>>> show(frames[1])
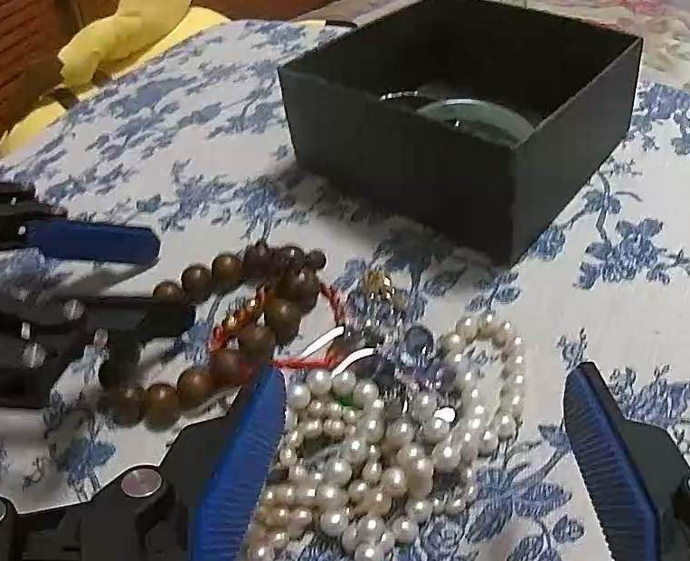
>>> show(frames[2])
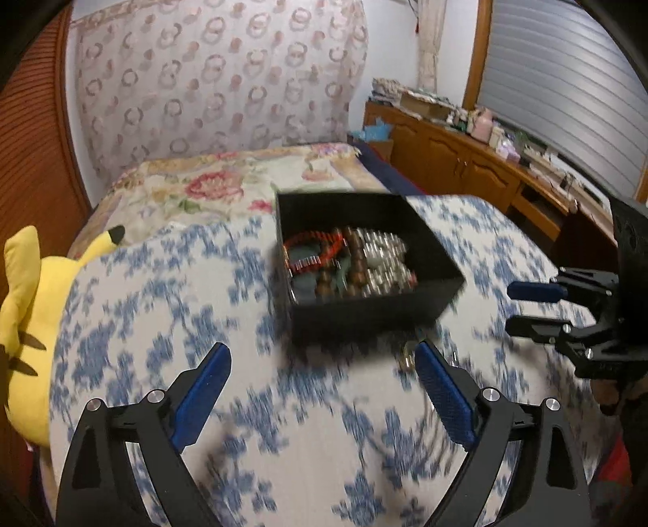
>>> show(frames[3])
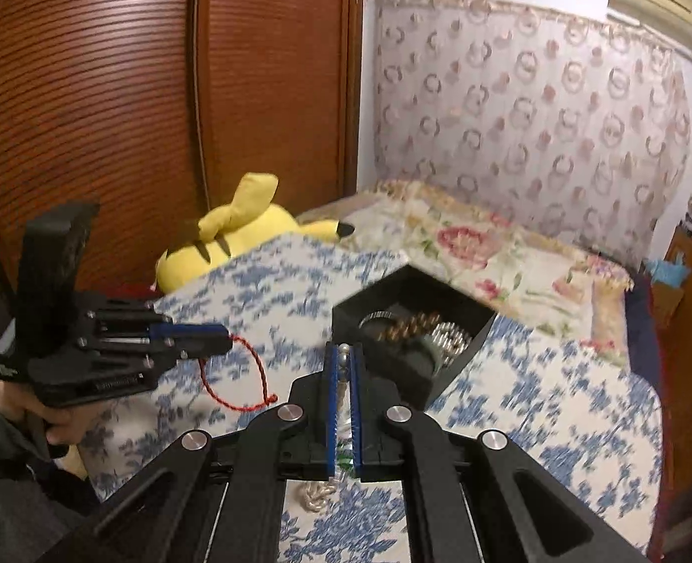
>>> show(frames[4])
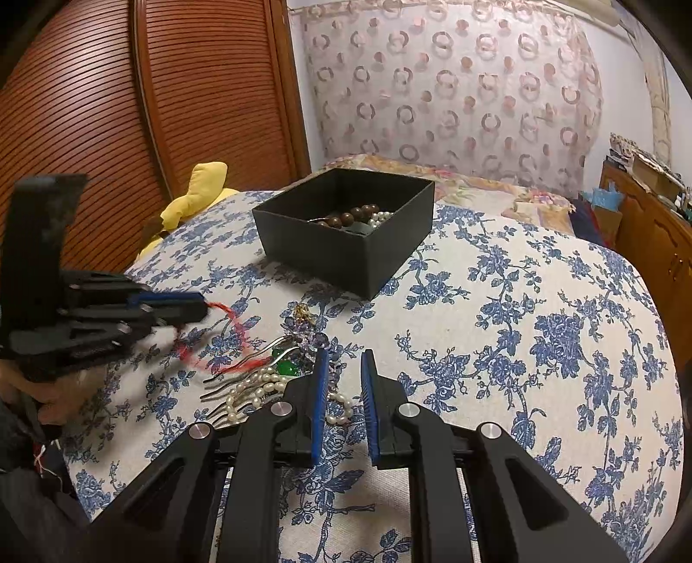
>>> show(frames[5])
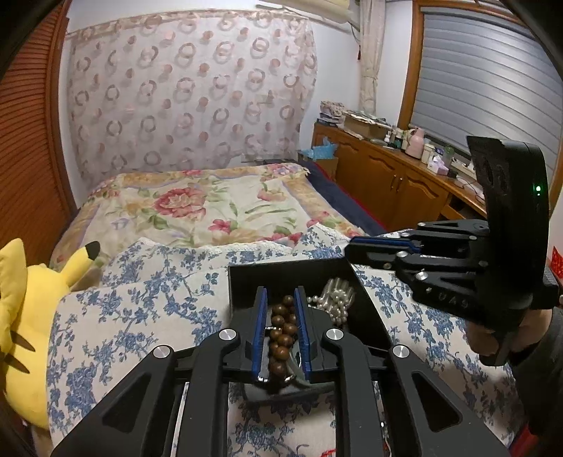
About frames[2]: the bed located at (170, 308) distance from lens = 0.19 metres
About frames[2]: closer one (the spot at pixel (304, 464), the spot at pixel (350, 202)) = The spot at pixel (304, 464)
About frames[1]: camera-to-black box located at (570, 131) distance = 0.20 metres
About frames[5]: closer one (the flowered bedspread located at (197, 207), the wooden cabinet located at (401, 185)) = The flowered bedspread
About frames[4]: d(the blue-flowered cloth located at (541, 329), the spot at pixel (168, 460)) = 0.22 metres
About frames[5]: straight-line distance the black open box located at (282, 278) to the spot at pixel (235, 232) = 0.58 metres
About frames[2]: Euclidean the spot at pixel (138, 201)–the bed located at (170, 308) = 0.89 metres
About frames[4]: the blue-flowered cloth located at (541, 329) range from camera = 0.16 metres
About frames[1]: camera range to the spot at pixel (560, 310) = 0.19 metres
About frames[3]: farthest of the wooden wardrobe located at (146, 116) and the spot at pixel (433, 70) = The spot at pixel (433, 70)
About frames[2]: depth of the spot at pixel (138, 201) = 0.76 metres
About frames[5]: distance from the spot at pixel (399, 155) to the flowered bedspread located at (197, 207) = 1.38 metres
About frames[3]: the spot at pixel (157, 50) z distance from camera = 0.54 metres
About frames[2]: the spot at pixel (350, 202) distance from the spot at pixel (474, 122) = 1.69 metres
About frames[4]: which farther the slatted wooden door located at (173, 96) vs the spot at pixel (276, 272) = The slatted wooden door located at (173, 96)
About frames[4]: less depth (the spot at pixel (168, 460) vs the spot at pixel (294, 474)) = The spot at pixel (168, 460)
